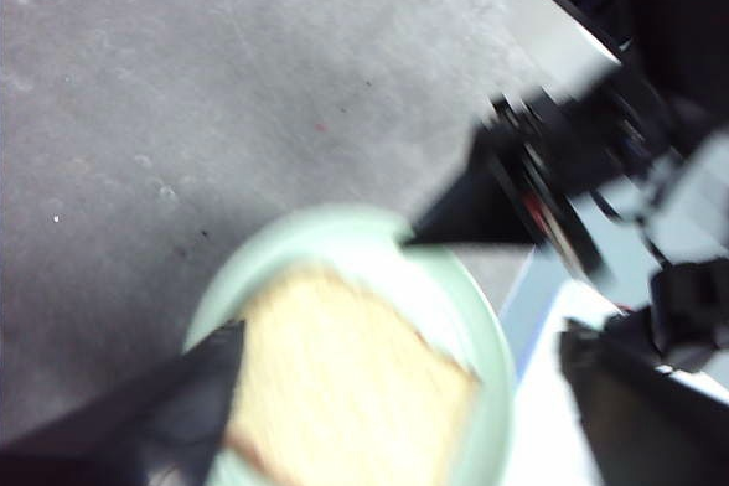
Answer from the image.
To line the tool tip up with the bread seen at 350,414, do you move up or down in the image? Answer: down
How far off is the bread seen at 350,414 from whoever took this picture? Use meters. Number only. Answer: 0.217
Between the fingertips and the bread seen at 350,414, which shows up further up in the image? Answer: the fingertips
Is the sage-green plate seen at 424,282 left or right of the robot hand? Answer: right
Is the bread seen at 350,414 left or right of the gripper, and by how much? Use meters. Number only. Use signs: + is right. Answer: -0.020
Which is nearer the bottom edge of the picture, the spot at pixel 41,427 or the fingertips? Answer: the spot at pixel 41,427
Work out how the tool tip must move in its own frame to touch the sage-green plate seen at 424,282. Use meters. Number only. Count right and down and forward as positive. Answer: [0.012, 0.062, 0.155]
